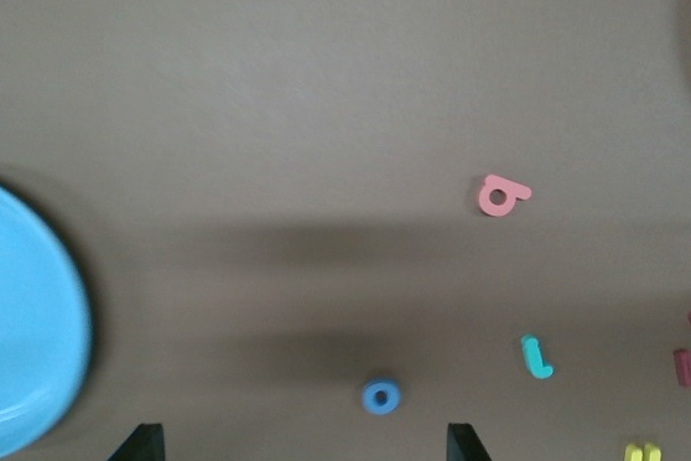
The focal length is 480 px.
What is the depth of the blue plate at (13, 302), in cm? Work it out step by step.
Actual size ≈ 16.1 cm
Opposite edges: (14, 197), (14, 451)
Apparent size = 451 - 197 = 254 px
Distance = focal length × actual size / apparent size = 480 × 16.1 / 254 = 30.4 cm
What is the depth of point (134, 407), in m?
0.330
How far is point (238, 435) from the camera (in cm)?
33.9
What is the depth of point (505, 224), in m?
0.321
